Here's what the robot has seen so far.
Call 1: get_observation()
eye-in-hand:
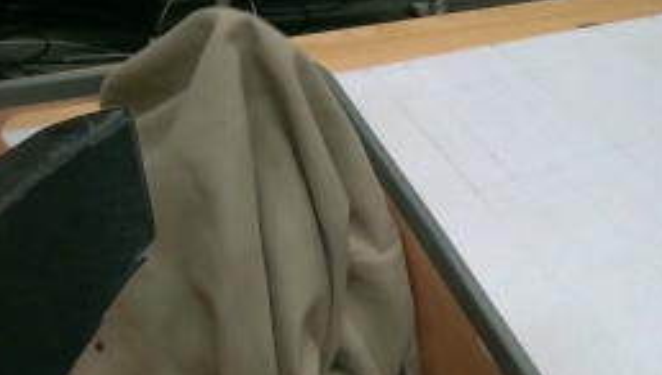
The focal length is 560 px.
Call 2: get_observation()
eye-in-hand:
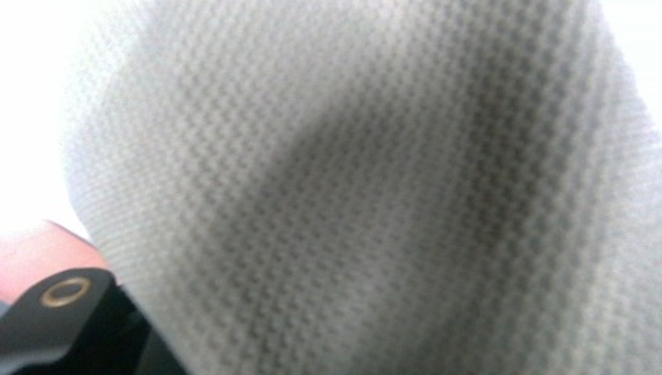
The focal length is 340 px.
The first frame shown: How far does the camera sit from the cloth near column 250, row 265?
~16.1cm.
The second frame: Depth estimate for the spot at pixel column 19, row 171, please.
~22.0cm.
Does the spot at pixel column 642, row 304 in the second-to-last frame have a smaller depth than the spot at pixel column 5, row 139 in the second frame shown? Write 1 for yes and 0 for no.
0
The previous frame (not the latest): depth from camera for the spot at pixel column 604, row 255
~29.4cm.
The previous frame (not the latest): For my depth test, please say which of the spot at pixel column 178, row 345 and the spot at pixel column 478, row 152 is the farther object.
The spot at pixel column 478, row 152.
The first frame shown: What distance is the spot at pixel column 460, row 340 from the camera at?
~17.8cm.
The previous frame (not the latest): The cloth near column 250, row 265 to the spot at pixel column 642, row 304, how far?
~21.5cm.
